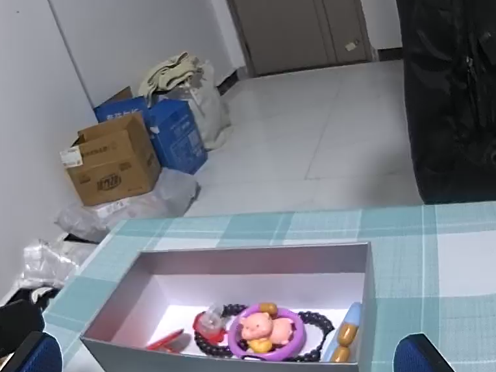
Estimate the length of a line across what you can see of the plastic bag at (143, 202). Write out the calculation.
Actual size ≈ 46.1 cm
Edges: (71, 233), (196, 181)
Size in pixels = sqrt((196 - 71)^2 + (233 - 181)^2) = 135 px
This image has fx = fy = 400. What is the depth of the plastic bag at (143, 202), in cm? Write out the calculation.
Distance from the camera = focal length * actual size / size in pixels = 400 * 46.1 / 135 = 136.6 cm
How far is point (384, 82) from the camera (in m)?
1.911
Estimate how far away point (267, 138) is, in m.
1.680
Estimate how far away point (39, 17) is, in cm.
116.8
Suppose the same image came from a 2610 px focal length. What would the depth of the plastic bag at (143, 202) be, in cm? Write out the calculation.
Distance from the camera = focal length * actual size / size in pixels = 2610 * 46.1 / 135 = 891.3 cm
